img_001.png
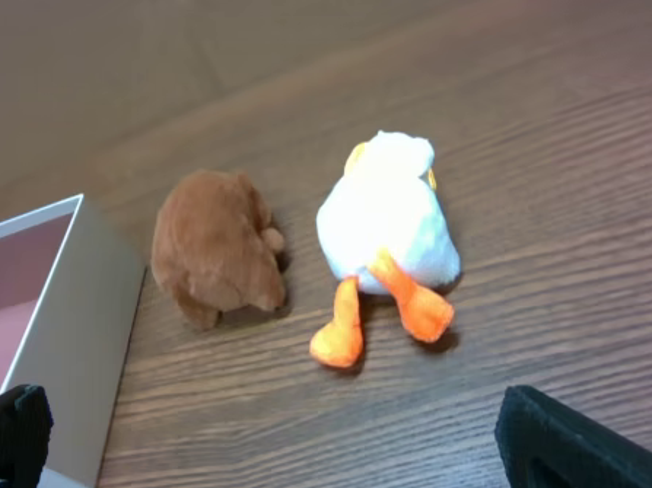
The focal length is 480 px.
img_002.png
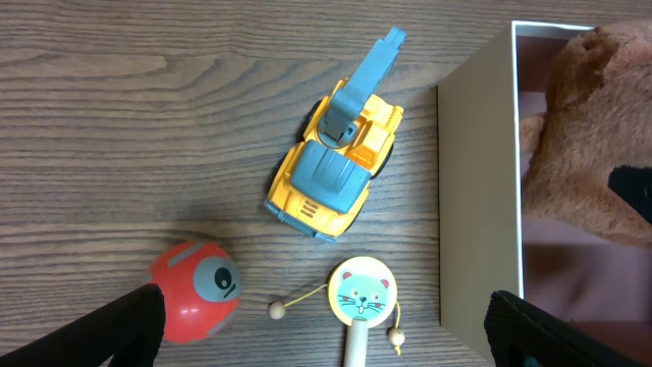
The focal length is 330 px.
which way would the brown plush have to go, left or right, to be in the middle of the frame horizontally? Left
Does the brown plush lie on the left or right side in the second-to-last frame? Left
